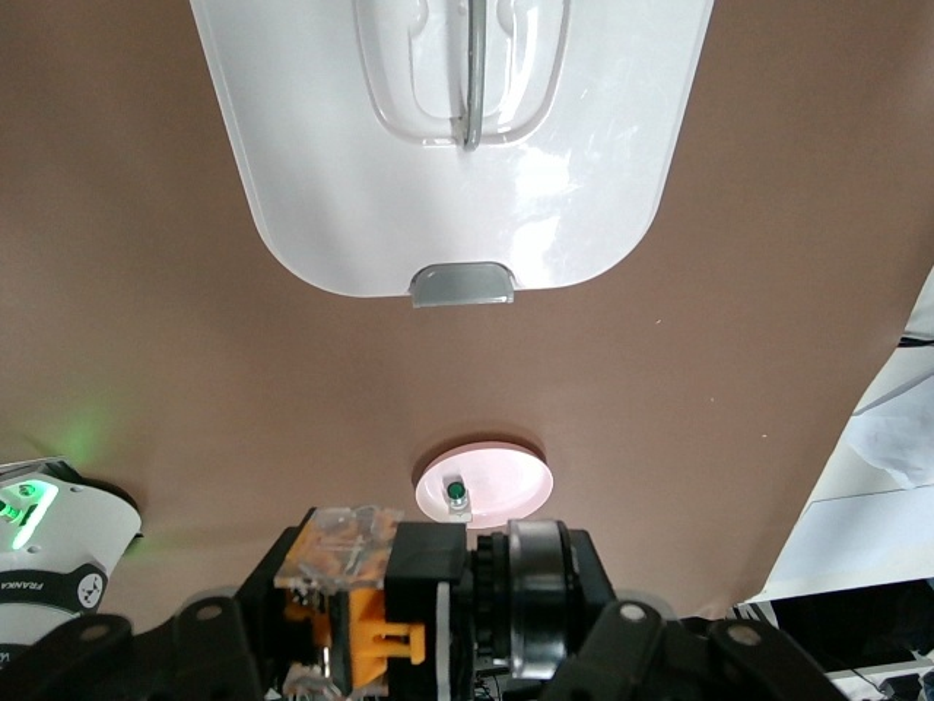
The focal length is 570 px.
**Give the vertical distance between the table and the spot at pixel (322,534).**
Its height is 14.5 inches.

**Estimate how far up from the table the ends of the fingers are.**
The drop is 14.3 inches.

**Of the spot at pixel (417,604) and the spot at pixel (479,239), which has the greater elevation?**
It's the spot at pixel (417,604).

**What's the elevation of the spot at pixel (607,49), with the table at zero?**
Its height is 6.0 inches.

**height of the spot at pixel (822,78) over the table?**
Its height is 0.0 inches.

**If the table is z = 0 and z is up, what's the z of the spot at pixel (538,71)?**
Its height is 6.0 inches.

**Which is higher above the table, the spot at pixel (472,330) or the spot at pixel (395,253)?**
It's the spot at pixel (395,253).

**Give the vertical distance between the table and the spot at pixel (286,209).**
It's 6.0 inches up.

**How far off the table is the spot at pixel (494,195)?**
It's 6.1 inches up.

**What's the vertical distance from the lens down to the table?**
The camera is at 17.4 inches.

